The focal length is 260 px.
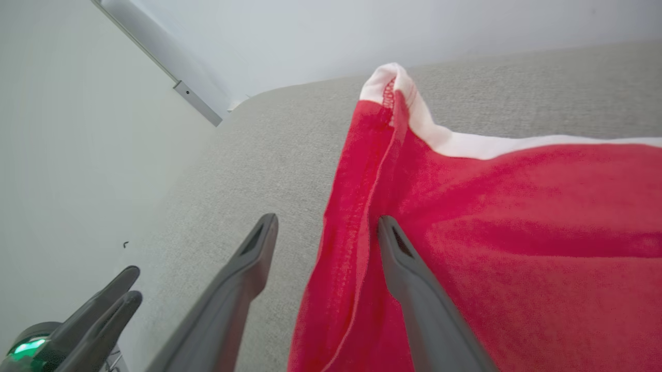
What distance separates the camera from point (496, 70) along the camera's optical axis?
0.772ft

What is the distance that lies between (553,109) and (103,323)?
315mm

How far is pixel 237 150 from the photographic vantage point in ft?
1.216

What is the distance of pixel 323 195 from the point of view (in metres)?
0.228

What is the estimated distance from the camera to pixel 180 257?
296 millimetres

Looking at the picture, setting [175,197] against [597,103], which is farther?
[175,197]

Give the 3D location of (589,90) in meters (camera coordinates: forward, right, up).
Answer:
(0.178, 0.190, 0.070)

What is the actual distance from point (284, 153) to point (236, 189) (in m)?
0.073

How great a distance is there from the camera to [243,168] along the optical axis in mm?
329

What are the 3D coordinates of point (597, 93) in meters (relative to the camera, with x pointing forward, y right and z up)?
(0.174, 0.192, 0.066)

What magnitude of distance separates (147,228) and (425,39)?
535mm

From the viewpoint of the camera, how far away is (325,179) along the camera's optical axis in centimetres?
24.0

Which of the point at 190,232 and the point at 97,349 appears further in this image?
the point at 190,232

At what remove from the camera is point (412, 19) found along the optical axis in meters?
0.399

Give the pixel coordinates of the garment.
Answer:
(351, 207)

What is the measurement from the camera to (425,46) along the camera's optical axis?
0.420m

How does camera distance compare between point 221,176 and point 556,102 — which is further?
point 221,176

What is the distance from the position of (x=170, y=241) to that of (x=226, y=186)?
104 millimetres
